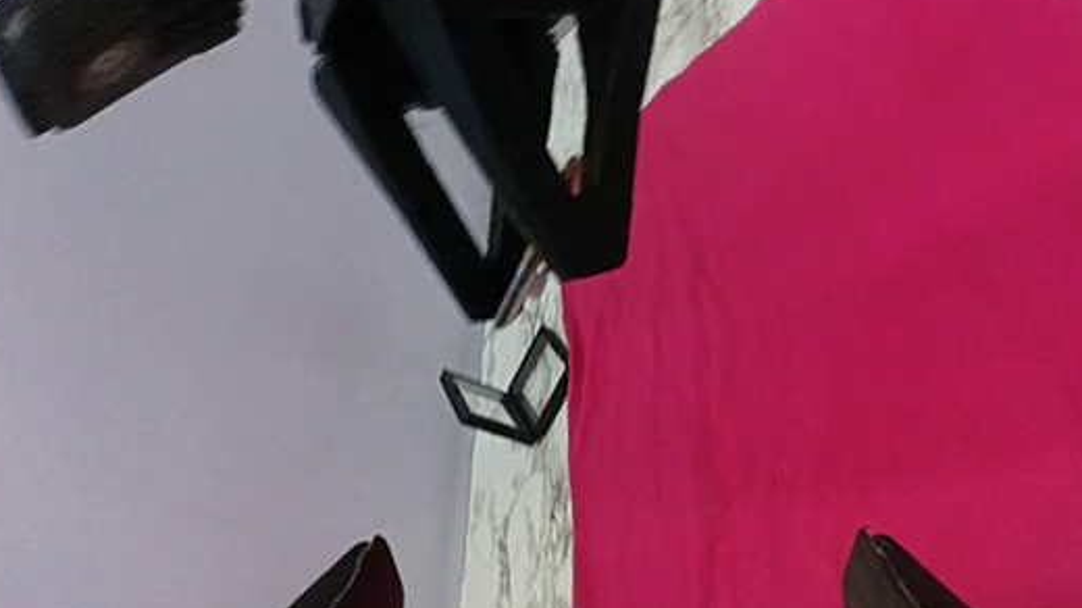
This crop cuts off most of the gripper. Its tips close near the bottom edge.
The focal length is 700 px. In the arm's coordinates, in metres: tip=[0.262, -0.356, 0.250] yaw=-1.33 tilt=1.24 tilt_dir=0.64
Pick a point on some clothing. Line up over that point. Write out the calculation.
Clothing: at (939, 300)
Where the gripper would land: (1065, 568)
Error right in the picture ≈ -0.031 m
Error up in the picture ≈ 0.139 m
Picture right, in the arm's axes = (cos(yaw), sin(yaw)) = (cos(-1.33), sin(-1.33)) = (0.238, -0.971)
Picture up, in the arm's axes = (-sin(yaw), cos(yaw)) = (0.971, 0.238)
Move = error right × picture right + error up × picture up = -0.031 × (0.238, -0.971) + 0.139 × (0.971, 0.238) = (0.128, 0.063) m
New position = tip + move = (0.262, -0.356) + (0.128, 0.063) = (0.390, -0.293) m
Distance to move = √(0.128² + 0.063²) = 0.143 m
Lined up before the move (within 0.02 m)? 0.143 ≥ 0.02, so no
